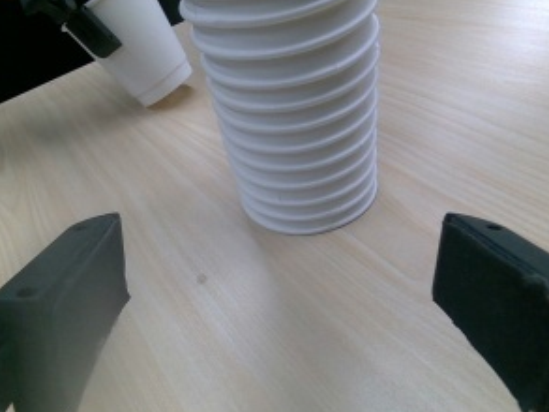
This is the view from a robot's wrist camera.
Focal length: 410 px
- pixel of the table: <446, 105>
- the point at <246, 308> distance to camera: 8.1 inches
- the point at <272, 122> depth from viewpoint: 7.4 inches
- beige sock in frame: Nope
